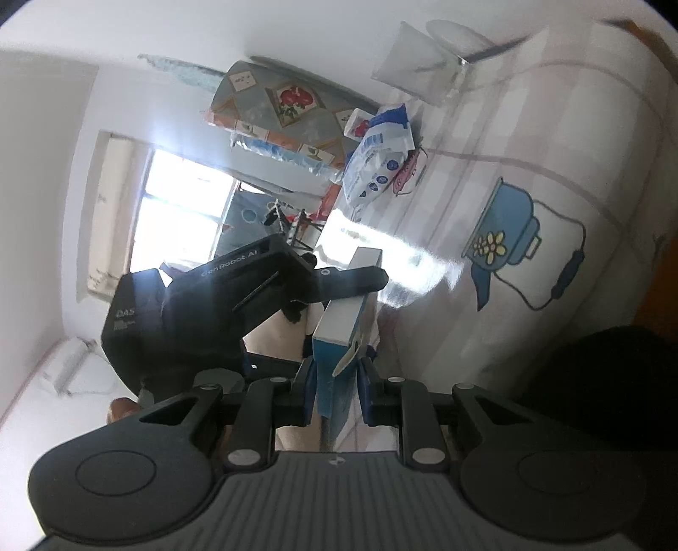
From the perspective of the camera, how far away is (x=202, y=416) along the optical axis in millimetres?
69

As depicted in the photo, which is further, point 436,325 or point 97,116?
point 97,116

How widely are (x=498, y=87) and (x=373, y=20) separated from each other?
0.21 meters

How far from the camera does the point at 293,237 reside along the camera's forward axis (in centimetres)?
218.9

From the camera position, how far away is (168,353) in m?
0.17

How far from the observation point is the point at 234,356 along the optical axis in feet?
0.60

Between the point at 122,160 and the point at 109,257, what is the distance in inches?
59.26

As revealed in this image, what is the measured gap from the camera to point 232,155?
92.21 inches

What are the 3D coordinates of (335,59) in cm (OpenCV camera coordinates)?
(-0.5, -42.9, 47.8)

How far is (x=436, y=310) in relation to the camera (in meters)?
0.17

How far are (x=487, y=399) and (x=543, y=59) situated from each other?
18.4cm

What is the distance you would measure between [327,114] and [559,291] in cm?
72.7

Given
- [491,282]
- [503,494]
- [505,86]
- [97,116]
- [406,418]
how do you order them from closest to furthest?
[503,494]
[406,418]
[491,282]
[505,86]
[97,116]

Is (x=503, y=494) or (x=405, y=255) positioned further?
(x=405, y=255)

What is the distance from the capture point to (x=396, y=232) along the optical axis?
281 mm

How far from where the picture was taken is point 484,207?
0.15 metres

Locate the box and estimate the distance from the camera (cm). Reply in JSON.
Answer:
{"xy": [339, 321], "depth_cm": 12.9}

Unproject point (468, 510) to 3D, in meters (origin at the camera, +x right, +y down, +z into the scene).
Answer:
(0.022, 0.037, 0.040)
